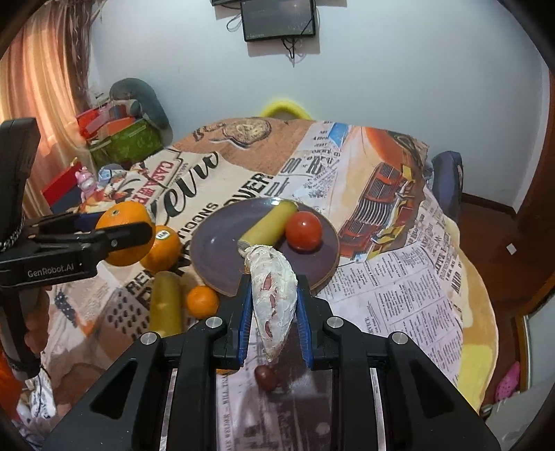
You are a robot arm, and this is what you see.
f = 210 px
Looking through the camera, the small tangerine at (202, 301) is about 20 cm away.
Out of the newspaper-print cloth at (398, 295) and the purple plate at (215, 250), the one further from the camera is the purple plate.
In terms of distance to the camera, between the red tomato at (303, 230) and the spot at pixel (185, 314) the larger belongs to the red tomato at (303, 230).
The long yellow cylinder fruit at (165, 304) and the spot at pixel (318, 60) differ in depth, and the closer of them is the long yellow cylinder fruit at (165, 304).
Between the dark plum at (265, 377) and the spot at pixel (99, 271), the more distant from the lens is the spot at pixel (99, 271).
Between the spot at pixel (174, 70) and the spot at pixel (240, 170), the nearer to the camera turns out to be the spot at pixel (240, 170).
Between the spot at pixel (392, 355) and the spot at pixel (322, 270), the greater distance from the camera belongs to the spot at pixel (322, 270).
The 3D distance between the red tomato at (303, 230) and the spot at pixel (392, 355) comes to 21 cm.
